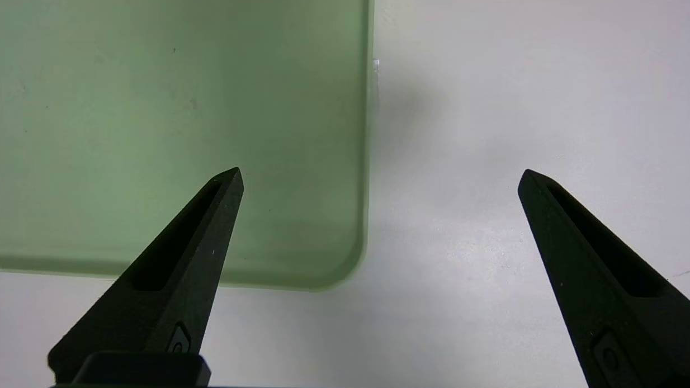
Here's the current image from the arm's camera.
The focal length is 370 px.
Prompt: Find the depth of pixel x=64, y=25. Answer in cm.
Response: 22.8 cm

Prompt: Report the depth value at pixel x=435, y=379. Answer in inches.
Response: 9.6 in

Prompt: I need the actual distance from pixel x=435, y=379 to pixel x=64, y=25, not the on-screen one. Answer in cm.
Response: 33.1 cm

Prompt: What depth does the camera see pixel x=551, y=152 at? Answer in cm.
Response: 21.8 cm

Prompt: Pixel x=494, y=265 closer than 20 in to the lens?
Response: yep

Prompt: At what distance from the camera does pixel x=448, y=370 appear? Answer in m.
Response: 0.242 m

